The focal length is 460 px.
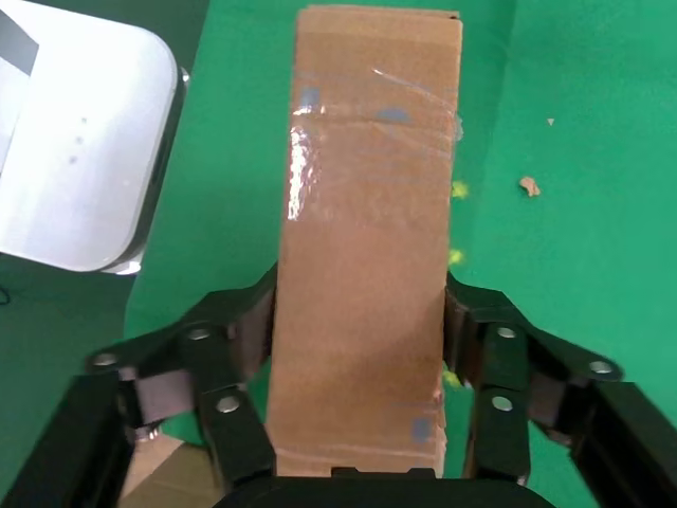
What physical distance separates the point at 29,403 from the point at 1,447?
135 mm

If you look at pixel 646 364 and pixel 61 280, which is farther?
pixel 61 280

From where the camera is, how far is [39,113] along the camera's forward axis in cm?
73.8

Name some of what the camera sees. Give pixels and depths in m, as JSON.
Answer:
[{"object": "taped box", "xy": [368, 211], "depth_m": 0.139}]

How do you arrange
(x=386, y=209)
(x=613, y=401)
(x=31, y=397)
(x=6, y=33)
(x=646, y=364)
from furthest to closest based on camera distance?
1. (x=31, y=397)
2. (x=6, y=33)
3. (x=646, y=364)
4. (x=386, y=209)
5. (x=613, y=401)

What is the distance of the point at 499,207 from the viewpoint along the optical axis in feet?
1.248

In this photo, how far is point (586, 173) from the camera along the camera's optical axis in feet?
1.231

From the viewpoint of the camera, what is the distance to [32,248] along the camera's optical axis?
72.4cm

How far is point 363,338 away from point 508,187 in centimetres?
28.9

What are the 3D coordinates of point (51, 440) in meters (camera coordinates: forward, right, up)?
(0.080, -0.051, -0.033)

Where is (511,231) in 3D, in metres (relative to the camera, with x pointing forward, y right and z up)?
(0.378, 0.141, 0.019)

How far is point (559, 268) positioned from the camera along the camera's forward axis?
37.2 centimetres

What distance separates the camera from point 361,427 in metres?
0.136

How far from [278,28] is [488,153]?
0.684ft

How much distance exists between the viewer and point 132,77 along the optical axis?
28.86 inches

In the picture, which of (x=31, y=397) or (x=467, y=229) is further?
(x=31, y=397)

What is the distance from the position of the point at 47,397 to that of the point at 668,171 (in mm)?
1366

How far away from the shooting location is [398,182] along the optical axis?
139 millimetres
